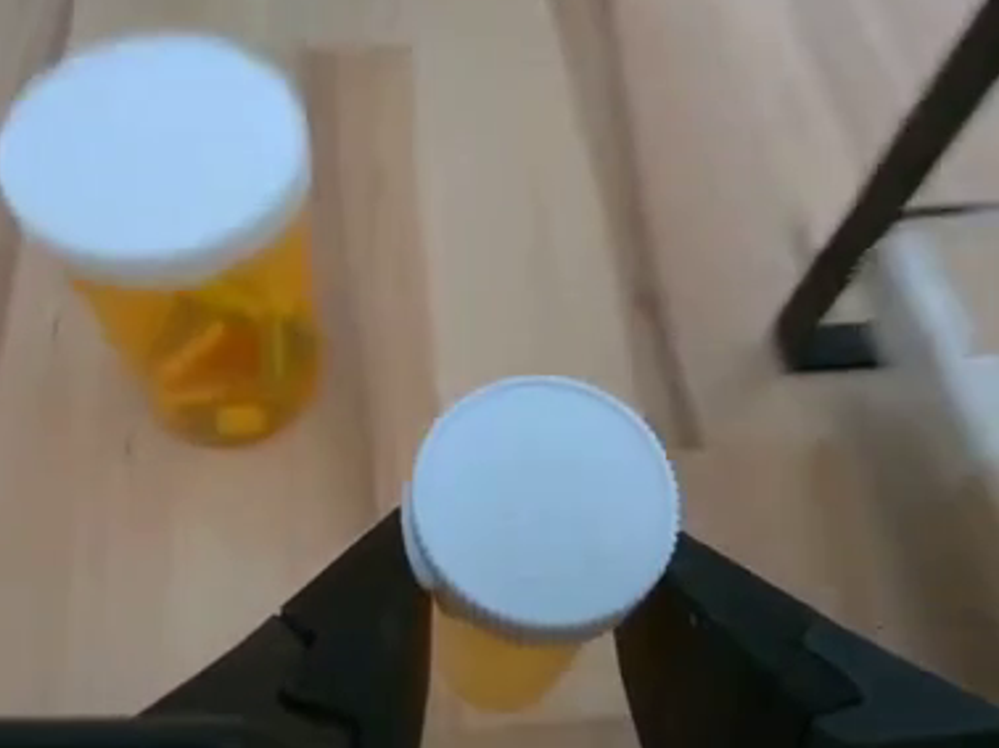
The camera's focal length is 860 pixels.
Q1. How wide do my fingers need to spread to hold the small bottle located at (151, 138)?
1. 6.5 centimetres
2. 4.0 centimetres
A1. 2. 4.0 centimetres

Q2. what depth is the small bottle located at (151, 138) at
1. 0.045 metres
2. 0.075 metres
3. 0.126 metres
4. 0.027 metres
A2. 3. 0.126 metres

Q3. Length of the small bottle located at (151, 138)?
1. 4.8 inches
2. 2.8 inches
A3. 2. 2.8 inches

